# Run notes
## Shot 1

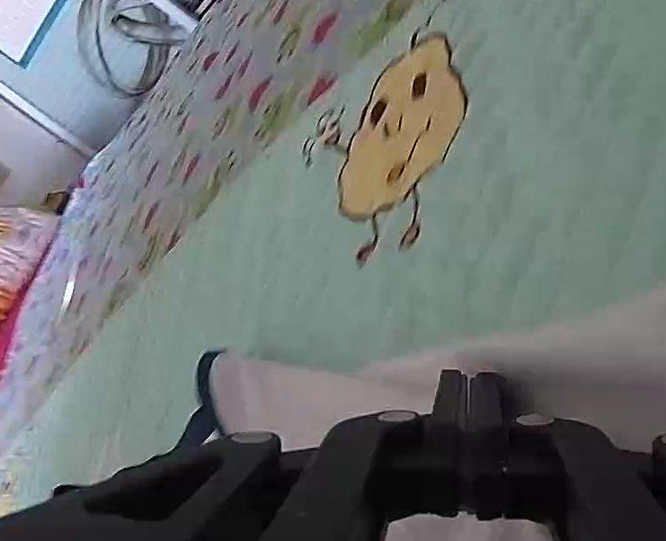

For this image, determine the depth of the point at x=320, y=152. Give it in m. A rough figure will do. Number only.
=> 0.31
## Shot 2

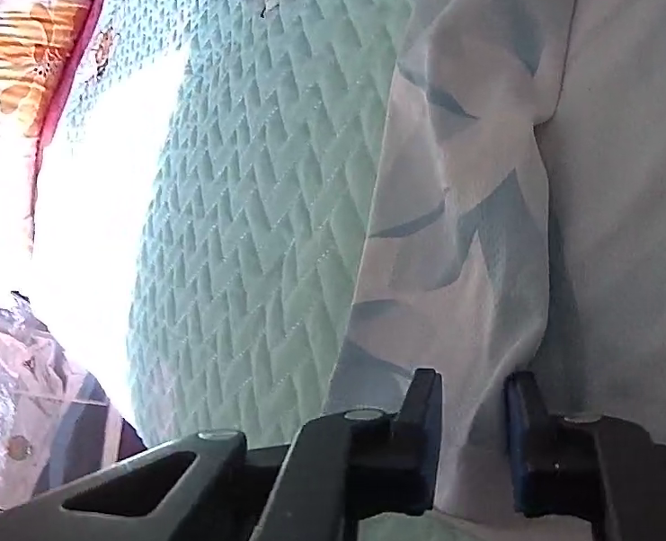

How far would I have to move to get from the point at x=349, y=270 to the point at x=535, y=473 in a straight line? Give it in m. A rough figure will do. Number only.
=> 0.16
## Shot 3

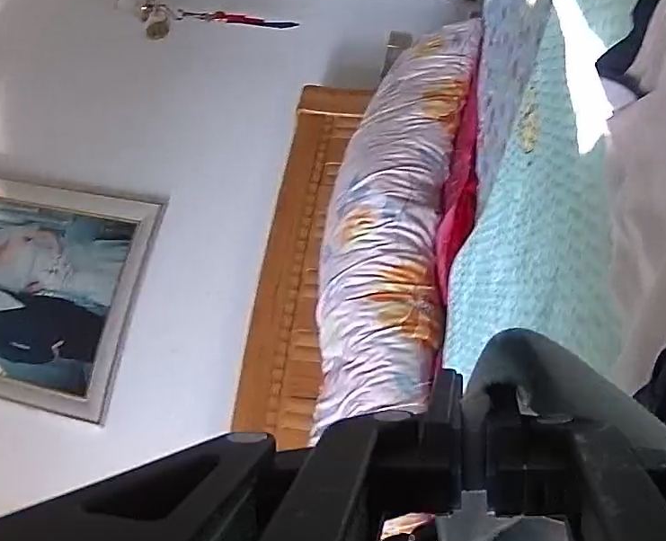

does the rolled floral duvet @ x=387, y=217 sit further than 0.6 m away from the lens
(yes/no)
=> Yes
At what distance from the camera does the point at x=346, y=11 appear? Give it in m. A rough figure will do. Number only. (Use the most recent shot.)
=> 2.50
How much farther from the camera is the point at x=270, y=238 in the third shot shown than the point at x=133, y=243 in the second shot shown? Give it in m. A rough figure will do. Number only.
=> 1.37
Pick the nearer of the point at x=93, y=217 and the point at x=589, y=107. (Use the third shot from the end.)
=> point at x=589, y=107
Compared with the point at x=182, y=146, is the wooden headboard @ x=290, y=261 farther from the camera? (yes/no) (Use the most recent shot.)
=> No
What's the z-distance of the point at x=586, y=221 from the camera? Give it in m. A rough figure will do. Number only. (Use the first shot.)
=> 0.15
